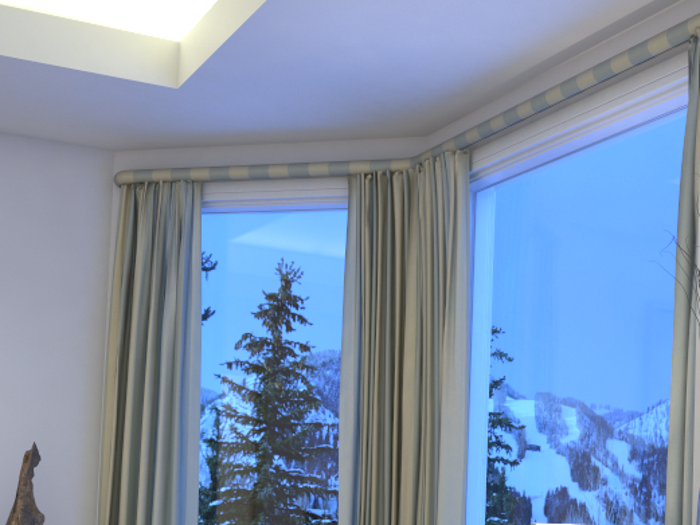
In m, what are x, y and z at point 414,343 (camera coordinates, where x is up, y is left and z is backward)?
(-0.27, -0.22, -4.00)

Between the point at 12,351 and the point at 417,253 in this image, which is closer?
the point at 417,253

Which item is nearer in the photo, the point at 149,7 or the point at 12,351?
the point at 149,7

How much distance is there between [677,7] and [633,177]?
454 mm

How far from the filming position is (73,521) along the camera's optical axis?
14.2 ft

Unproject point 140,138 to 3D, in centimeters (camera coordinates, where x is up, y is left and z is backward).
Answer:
(44, 75, -445)

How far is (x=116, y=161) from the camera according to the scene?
462 centimetres

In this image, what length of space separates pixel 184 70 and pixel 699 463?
2.24m

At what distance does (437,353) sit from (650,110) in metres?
1.12

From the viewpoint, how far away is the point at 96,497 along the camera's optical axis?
14.4 ft

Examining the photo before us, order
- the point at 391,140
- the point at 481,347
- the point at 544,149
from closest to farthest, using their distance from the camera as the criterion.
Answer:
the point at 544,149, the point at 481,347, the point at 391,140

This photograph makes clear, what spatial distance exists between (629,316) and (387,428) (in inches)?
45.2

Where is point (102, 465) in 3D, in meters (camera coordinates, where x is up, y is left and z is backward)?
(-0.74, 0.91, -4.37)

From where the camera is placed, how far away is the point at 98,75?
150 inches

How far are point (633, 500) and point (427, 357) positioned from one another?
1.04 meters

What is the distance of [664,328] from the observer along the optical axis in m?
3.02

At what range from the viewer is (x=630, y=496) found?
3.05 m

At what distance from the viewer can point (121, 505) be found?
14.0 ft

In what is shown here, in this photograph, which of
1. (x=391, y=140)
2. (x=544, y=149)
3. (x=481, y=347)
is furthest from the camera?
(x=391, y=140)

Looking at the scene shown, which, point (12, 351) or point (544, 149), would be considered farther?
point (12, 351)

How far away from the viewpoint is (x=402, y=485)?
3.91 metres

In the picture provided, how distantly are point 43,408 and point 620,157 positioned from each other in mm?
2291

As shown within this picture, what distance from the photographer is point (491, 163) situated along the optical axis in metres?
3.77
